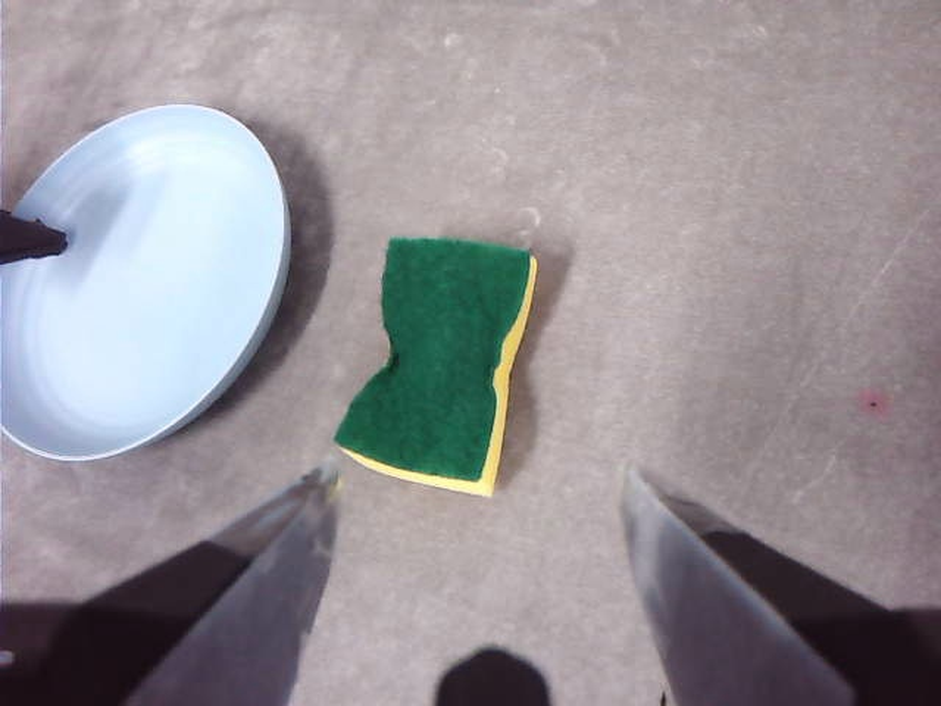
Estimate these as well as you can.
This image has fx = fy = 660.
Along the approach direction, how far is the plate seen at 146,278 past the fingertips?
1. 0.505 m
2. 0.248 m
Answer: 2. 0.248 m
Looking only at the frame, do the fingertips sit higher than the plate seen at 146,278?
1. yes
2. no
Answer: 2. no
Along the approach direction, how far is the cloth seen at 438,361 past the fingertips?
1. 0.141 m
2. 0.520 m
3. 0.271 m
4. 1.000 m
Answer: 1. 0.141 m
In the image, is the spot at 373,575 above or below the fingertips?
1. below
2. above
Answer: 1. below
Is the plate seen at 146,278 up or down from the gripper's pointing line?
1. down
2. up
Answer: 1. down
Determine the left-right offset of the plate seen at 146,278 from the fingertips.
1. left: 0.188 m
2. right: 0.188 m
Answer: 1. left: 0.188 m
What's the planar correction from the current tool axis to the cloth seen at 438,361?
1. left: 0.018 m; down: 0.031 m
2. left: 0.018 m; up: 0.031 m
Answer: 1. left: 0.018 m; down: 0.031 m
